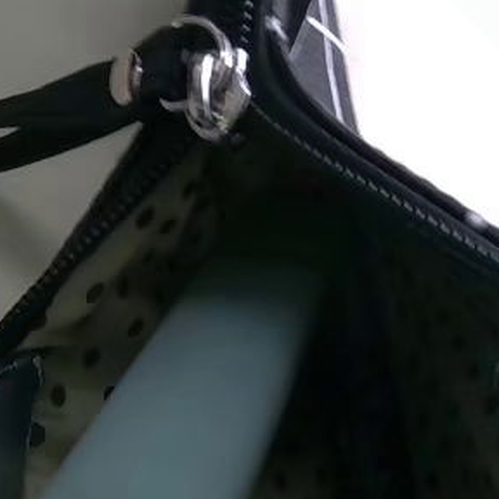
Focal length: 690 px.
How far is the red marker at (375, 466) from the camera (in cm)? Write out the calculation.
True span ~ 1.3 cm
Edge pixels: (338, 473), (412, 460)
Apparent span = sqrt((412 - 338)**2 + (473 - 460)**2) = 75 px
Depth = focal length * true span / apparent span = 690 * 1.3 / 75 = 12.0 cm
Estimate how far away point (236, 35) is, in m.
0.081
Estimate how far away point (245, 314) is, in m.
0.098
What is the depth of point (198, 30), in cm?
8.1
